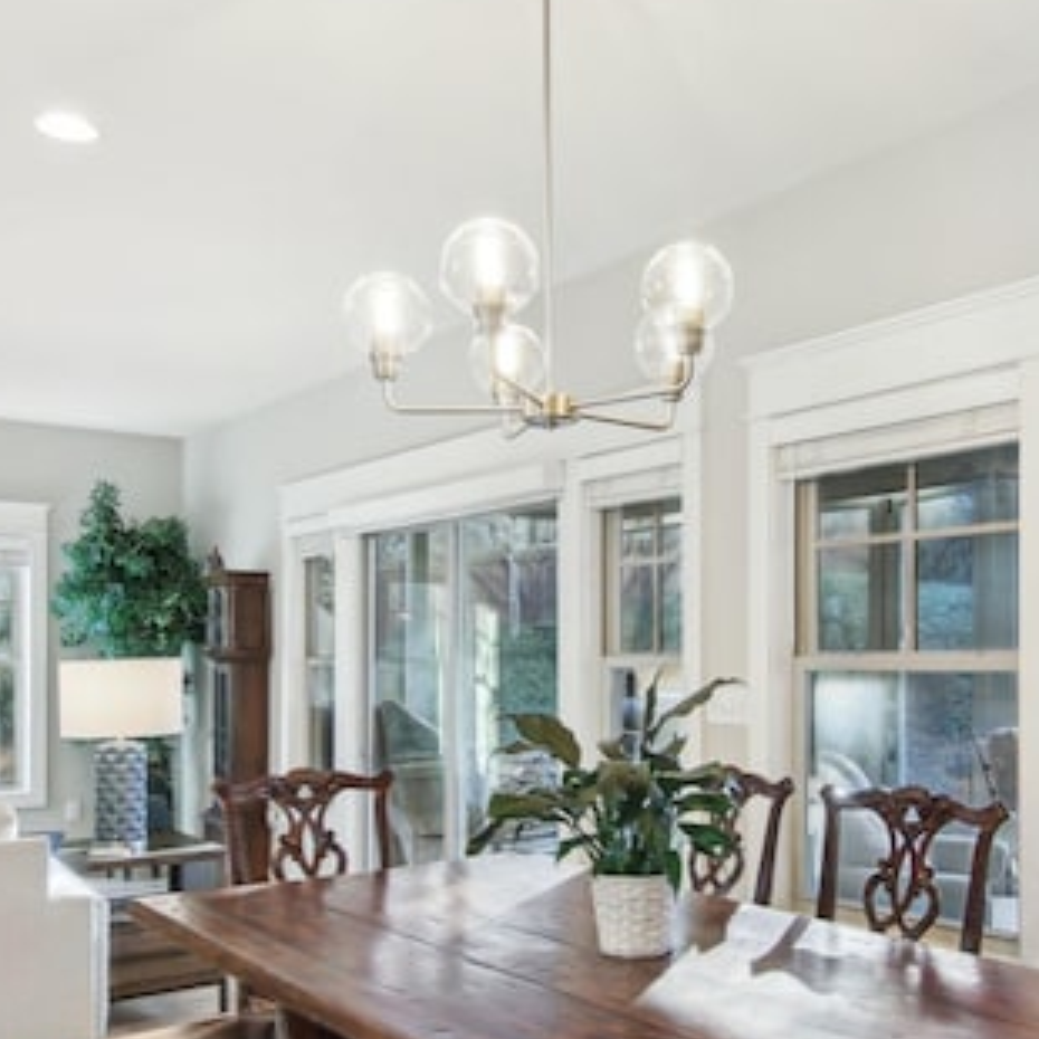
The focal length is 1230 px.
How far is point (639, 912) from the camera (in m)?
2.19
